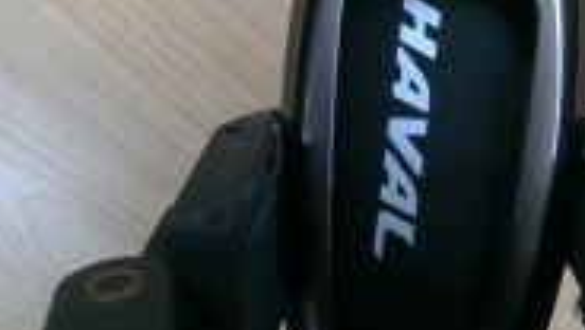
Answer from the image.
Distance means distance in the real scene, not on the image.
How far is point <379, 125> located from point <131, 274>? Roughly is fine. 4 centimetres
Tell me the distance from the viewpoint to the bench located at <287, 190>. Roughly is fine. Bench not found
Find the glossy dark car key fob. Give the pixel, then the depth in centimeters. <430, 106>, 9 centimetres
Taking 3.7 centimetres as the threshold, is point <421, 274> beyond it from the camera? Yes
